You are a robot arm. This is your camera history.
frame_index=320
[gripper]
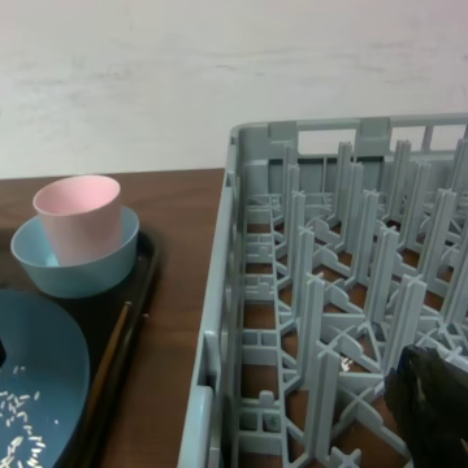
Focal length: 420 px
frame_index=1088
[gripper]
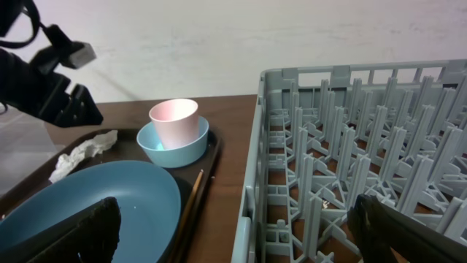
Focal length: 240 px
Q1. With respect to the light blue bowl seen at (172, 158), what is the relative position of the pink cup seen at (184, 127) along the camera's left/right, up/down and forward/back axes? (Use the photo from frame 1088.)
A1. Right 20 millimeters; up 46 millimeters; back 9 millimeters.

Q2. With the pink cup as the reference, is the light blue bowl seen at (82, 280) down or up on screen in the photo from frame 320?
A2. Down.

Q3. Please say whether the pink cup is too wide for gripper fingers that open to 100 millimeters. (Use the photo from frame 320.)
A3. No.

